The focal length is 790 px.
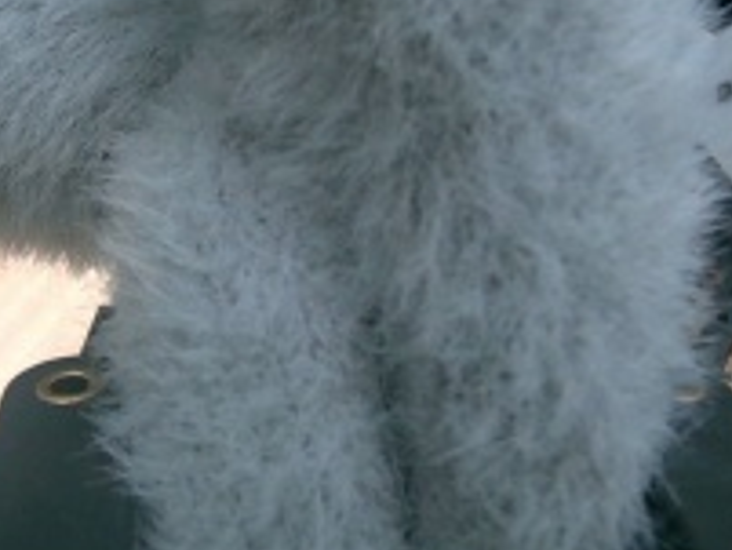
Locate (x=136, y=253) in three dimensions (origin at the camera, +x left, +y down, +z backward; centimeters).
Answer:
(2.0, -0.2, -6.6)

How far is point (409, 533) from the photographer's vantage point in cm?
6.3

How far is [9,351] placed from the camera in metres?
0.278

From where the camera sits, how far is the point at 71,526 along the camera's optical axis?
0.058m

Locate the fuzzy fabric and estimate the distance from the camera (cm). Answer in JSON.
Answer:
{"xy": [355, 293], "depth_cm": 6.4}

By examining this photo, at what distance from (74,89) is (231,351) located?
0.029m

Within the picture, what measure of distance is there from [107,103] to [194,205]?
0.015 metres

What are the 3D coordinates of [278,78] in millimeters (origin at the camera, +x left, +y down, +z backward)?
(7, -16, -65)

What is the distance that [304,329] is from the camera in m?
0.063

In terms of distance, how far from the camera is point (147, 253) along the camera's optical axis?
0.214 ft

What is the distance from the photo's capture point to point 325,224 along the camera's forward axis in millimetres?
65

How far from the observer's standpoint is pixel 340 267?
0.211ft

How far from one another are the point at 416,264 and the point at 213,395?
19 mm

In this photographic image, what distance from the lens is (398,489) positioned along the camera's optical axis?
63 mm

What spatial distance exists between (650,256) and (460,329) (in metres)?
0.016
